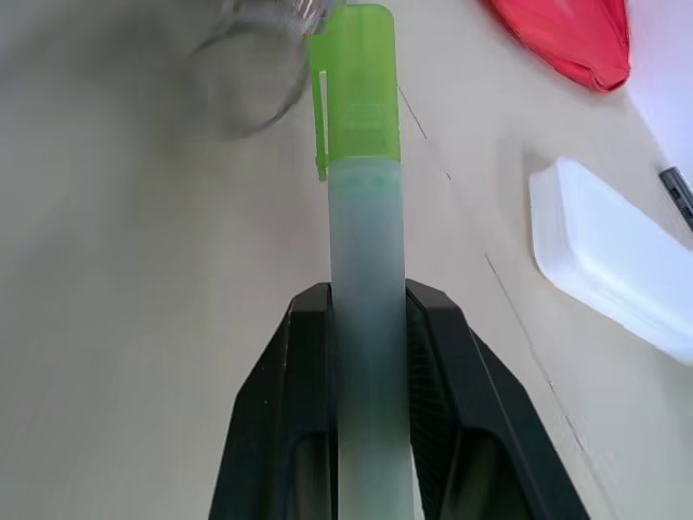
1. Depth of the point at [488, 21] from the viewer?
Roughly 372 mm
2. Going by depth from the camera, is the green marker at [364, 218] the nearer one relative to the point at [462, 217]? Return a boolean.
True
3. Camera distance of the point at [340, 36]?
Roughly 90 mm
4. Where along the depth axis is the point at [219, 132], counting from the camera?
Roughly 173 mm
